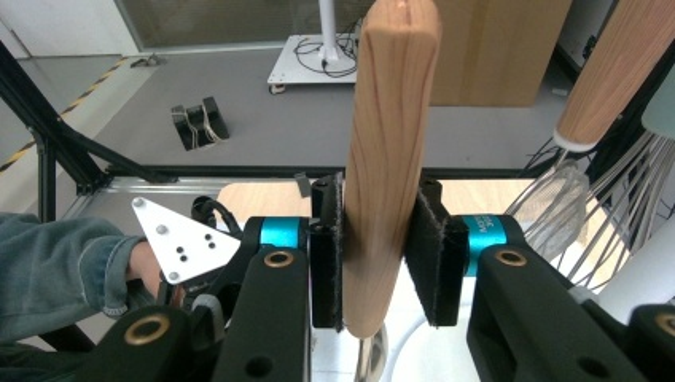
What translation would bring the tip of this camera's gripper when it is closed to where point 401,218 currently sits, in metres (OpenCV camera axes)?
(0.008, 0.001, -0.021)

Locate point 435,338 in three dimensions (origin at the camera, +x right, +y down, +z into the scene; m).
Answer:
(0.104, 0.159, 0.368)

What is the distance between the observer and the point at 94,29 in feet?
8.01

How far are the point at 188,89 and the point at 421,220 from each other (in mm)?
2281

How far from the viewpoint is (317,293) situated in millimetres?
83

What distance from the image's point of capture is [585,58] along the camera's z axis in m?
1.70

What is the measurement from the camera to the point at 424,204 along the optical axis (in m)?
0.09

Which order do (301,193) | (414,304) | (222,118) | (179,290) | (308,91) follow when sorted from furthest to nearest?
(308,91) > (222,118) > (301,193) > (414,304) > (179,290)

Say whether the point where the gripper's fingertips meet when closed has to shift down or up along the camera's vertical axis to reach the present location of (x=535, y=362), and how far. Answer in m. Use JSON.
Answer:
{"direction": "down", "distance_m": 0.018}

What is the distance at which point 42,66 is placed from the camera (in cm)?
250.4

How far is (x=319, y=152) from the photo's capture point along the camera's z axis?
5.198ft

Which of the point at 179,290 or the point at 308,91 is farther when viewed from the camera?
the point at 308,91

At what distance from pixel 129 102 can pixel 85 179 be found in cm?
78.1

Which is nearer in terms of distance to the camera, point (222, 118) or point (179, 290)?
point (179, 290)

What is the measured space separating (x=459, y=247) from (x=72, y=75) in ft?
10.03

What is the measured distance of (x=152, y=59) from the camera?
7.984 feet

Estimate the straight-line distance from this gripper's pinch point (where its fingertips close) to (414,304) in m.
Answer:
0.33

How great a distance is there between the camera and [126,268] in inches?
14.50

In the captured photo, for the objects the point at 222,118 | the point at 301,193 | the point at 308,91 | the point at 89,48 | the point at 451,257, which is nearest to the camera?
the point at 451,257

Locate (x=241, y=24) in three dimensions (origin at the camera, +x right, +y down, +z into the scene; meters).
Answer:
(-0.667, -1.141, 2.379)

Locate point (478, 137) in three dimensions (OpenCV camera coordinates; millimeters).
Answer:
(663, -246, 1629)

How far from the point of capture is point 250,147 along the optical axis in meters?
1.65

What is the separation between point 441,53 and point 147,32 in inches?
82.50

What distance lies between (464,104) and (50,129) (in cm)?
182.0

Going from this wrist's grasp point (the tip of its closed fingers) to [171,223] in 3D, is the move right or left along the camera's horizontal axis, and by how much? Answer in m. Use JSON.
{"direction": "left", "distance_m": 0.133}

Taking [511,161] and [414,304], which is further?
[511,161]

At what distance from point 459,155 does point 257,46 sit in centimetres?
167.4
